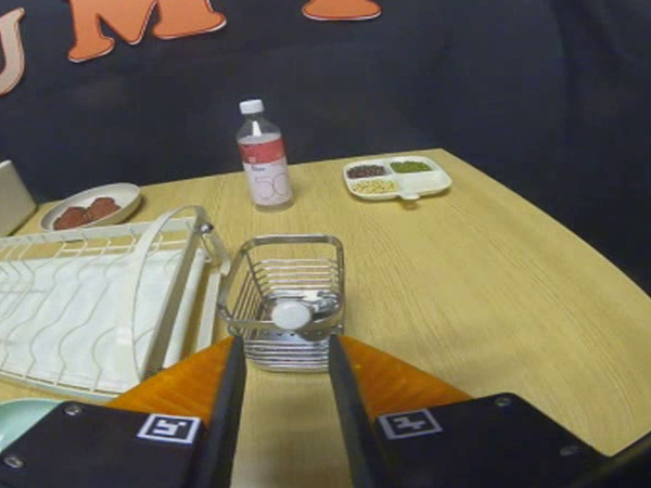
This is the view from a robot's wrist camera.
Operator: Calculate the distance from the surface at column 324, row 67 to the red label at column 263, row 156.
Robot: ~29.3 centimeters
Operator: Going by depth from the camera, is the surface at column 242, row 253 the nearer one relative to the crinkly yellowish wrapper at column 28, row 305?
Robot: no crinkly yellowish wrapper in this image
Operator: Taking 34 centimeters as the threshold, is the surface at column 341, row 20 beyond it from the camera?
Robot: yes
